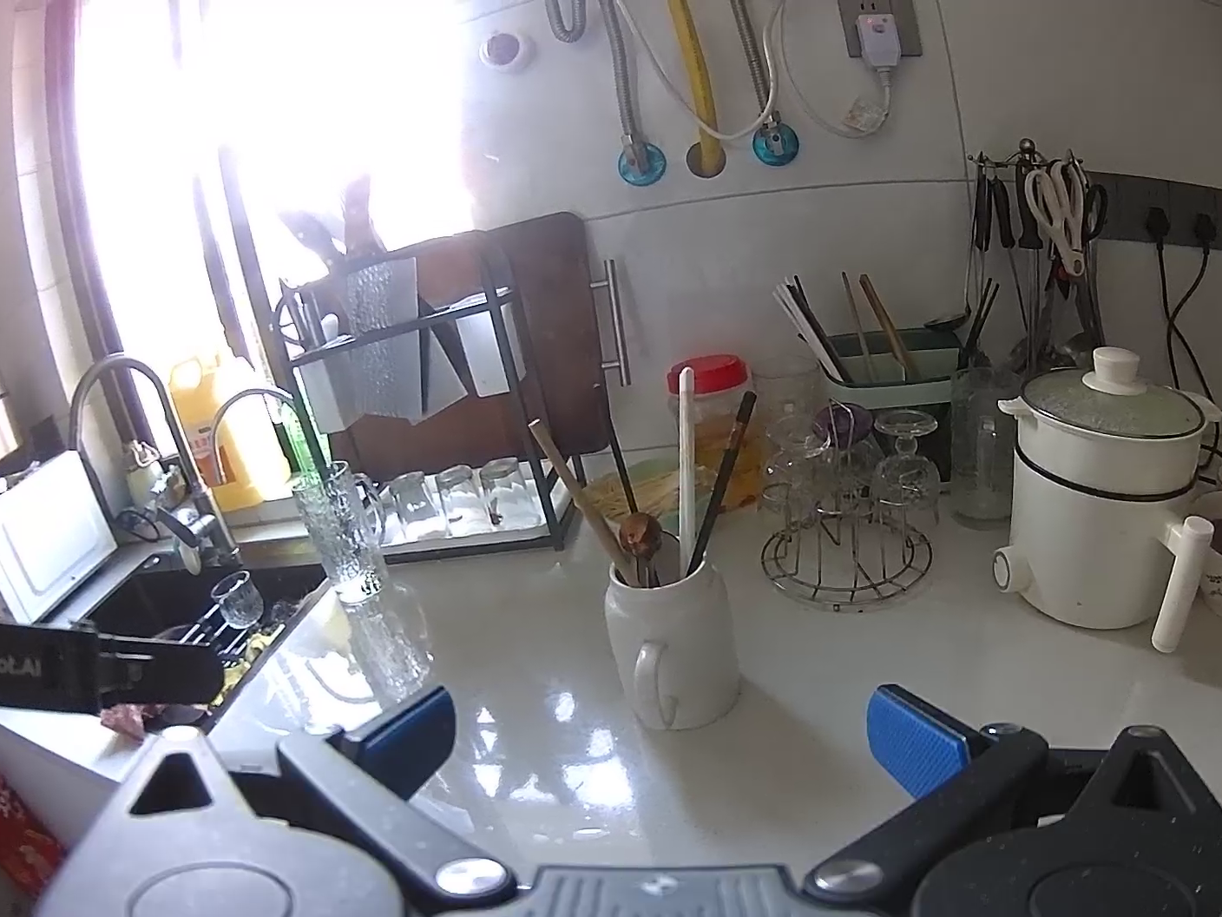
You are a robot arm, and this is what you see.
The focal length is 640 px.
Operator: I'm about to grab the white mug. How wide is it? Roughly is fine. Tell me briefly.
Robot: Just about 0.09 meters.
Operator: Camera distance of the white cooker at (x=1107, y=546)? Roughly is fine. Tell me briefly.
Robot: It's roughly 0.42 meters from the lens.
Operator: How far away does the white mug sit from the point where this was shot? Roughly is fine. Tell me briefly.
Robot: Depth: 0.42 meters.
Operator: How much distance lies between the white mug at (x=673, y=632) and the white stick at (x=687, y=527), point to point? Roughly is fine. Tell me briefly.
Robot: It's about 0.08 meters.
